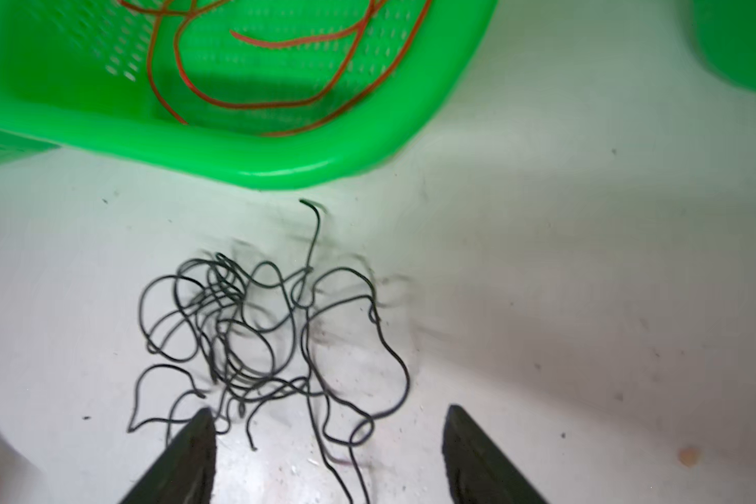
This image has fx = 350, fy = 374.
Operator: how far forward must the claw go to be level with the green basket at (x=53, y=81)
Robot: Around 16.5cm.
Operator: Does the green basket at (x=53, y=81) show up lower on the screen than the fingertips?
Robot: No.
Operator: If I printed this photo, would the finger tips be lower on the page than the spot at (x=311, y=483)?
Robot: No.
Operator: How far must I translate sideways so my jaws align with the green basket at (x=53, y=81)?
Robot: Left by 17.1cm.
